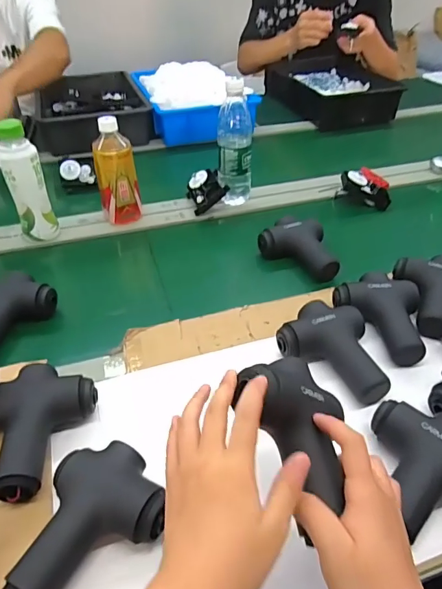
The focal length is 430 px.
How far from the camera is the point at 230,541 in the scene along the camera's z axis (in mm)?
262

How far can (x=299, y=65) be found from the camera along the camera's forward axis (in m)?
1.448

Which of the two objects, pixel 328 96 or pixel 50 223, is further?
pixel 328 96

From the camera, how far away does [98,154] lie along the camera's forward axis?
2.418 ft

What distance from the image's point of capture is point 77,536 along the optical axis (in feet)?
1.152

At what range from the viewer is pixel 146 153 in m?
1.137

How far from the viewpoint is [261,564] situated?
0.259 m

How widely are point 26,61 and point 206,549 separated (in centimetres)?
101.0

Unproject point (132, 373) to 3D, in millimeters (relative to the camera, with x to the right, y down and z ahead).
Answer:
(-111, 99, 539)

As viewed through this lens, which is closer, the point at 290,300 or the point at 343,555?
the point at 343,555

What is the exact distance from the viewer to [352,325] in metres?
0.539

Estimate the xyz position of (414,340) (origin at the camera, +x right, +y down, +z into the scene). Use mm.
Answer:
(239, 57, 531)

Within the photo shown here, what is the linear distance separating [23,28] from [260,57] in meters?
0.697

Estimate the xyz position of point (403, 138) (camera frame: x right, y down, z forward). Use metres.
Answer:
(0.551, -0.471, 1.300)

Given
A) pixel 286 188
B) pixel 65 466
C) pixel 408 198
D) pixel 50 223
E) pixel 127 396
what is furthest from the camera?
pixel 408 198

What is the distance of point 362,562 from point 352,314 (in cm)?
33.1

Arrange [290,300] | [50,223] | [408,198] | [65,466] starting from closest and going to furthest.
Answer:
[65,466] → [290,300] → [50,223] → [408,198]

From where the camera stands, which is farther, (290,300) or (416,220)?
(416,220)

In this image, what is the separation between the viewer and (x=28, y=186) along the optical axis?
0.701 m

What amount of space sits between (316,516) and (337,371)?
0.248m

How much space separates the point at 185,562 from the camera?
10.28 inches

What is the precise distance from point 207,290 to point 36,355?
378 mm

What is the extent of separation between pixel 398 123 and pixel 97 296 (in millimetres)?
1022
